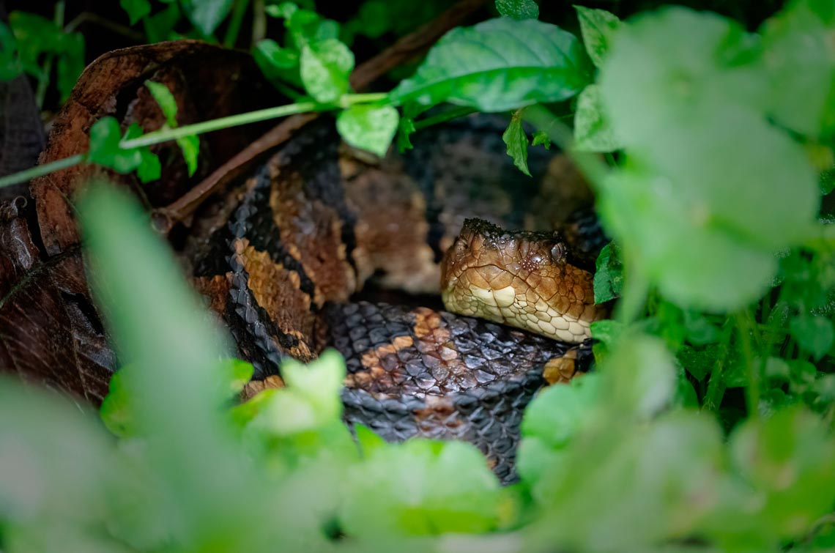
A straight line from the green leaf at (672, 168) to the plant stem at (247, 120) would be 5.7 inches long.
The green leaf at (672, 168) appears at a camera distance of 10.7 inches.
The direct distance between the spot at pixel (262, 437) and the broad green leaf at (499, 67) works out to 5.4 inches.
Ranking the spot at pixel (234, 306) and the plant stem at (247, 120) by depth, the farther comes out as the spot at pixel (234, 306).
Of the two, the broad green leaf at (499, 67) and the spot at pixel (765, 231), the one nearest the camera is the spot at pixel (765, 231).
